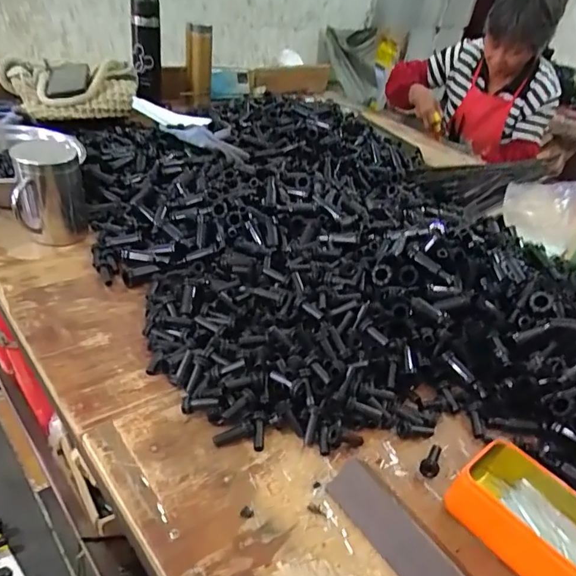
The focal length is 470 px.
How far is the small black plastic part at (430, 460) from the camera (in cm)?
46.5
